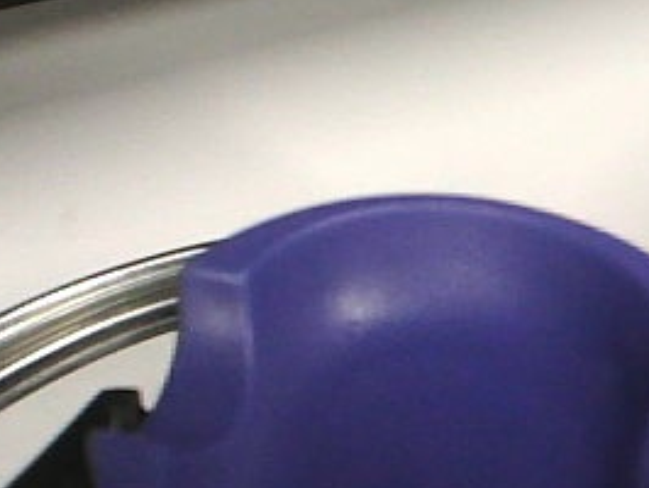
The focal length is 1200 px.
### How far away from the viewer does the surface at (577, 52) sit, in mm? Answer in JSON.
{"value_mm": 382}

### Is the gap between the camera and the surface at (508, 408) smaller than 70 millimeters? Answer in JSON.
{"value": false}

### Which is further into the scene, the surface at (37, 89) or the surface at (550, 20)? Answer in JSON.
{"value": "surface at (550, 20)"}

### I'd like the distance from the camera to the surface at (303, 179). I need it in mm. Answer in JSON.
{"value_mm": 352}

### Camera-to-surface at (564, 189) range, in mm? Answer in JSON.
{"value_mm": 402}

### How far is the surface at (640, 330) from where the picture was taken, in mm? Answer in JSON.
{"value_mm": 118}

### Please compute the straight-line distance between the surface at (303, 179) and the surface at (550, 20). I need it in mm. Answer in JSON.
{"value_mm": 95}

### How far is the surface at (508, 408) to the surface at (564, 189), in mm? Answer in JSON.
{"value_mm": 291}

